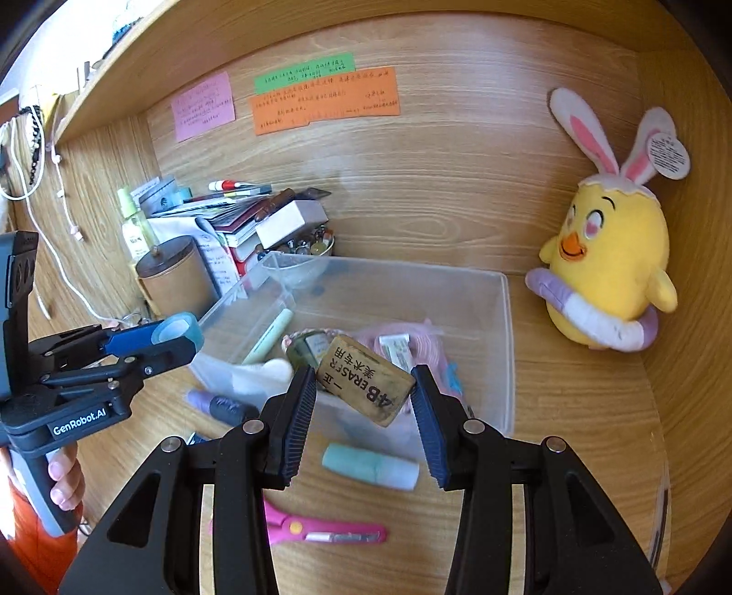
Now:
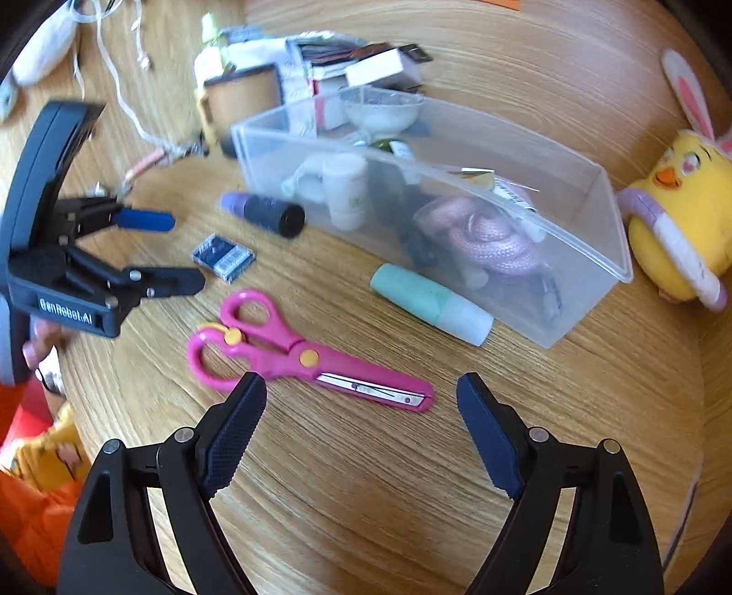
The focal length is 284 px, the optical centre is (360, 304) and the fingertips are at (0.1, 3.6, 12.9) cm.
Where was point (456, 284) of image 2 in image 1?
[385, 445]
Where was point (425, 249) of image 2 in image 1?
[358, 423]
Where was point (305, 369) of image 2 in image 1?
[295, 535]
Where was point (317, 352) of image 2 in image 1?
[301, 522]
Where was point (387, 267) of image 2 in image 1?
[332, 447]
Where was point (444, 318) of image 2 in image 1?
[381, 479]
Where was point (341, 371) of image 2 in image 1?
[321, 529]
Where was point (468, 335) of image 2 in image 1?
[402, 485]
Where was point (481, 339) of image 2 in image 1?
[413, 485]
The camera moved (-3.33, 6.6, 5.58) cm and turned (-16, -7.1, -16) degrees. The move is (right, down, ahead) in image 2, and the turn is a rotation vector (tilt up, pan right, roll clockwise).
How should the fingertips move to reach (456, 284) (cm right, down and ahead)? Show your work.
Same point in image 1: (385, 445)
Lens distortion: too large to triangulate
Estimated depth: about 15.5 cm
Right of the camera: about 5.4 cm
Down from the camera: about -1.1 cm
Offset = (right, down, depth) - fingertips = (5.4, -1.1, 15.5) - (0.1, 3.6, 12.9) = (5.3, -4.7, 2.6) cm
Between the fingers? no
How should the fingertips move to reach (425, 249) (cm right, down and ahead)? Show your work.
Same point in image 1: (358, 423)
Lens distortion: too large to triangulate
Estimated depth: about 15.1 cm
Right of the camera = (x - centre x) * depth / focal length = (425 - 360) * 15.1 / 284 = 3.5 cm
Down from the camera = (y - centre y) * depth / focal length = (249 - 304) * 15.1 / 284 = -2.9 cm
Offset = (right, down, depth) - fingertips = (3.5, -2.9, 15.1) - (0.1, 3.6, 12.9) = (3.4, -6.5, 2.2) cm
Between the fingers? no
